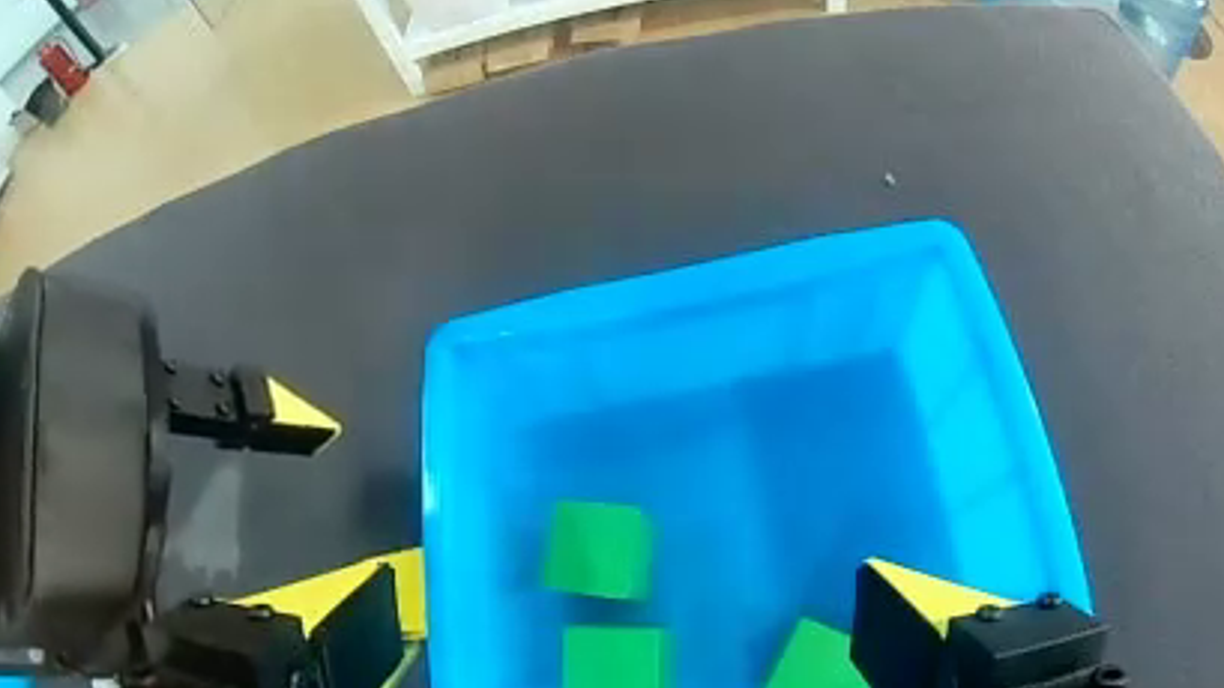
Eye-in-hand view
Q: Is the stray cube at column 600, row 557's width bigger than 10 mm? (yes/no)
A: yes
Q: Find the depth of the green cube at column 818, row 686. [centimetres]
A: 15.8 cm
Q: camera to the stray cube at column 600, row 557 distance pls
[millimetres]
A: 189 mm
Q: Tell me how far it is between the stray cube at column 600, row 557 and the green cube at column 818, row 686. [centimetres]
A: 7.7 cm
